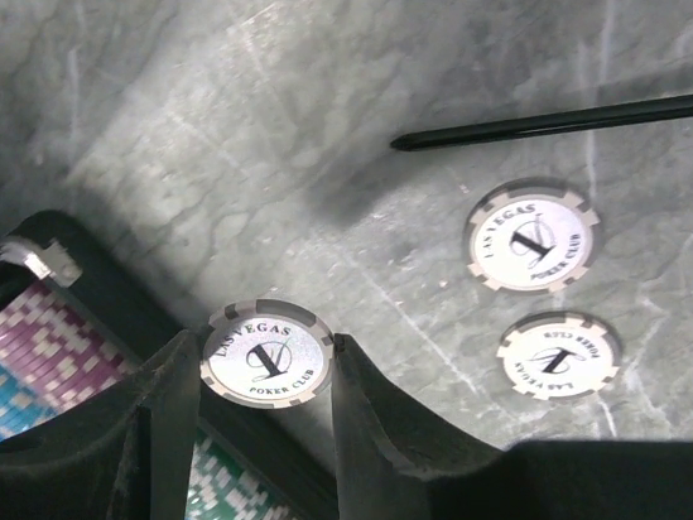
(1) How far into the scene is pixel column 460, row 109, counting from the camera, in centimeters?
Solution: 16.0
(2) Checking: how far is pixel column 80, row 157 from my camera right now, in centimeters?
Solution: 18.8
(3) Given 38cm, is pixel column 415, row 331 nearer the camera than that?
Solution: Yes
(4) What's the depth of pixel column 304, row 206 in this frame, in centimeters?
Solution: 18.5
